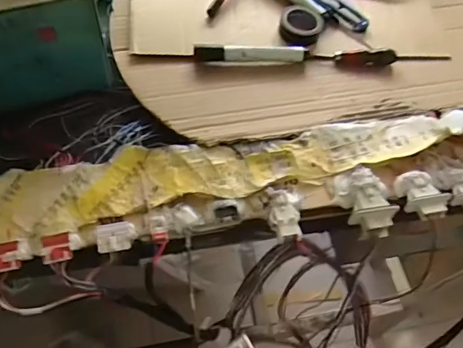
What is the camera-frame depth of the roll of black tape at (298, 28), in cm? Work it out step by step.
Edges: (279, 25), (324, 25)
True size parallel to the image plane: about 5.5 cm
Size in the image = 324 - 279 = 45 px
Focal length: about 460 px
Distance from the camera = focal length * true size / size in the image = 460 * 5.5 / 45 = 56.2 cm
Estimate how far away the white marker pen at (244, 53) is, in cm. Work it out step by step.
Edges: (193, 53), (306, 54)
True size parallel to the image plane: about 12.9 cm
Size in the image = sqrt((306 - 193)^2 + (54 - 53)^2) = 113 px
Distance from the camera = focal length * true size / size in the image = 460 * 12.9 / 113 = 52.5 cm
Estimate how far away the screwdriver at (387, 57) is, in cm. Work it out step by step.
Edges: (307, 57), (451, 57)
True size parallel to the image plane: about 17.2 cm
Size in the image = 451 - 307 = 144 px
Distance from the camera = focal length * true size / size in the image = 460 * 17.2 / 144 = 54.9 cm
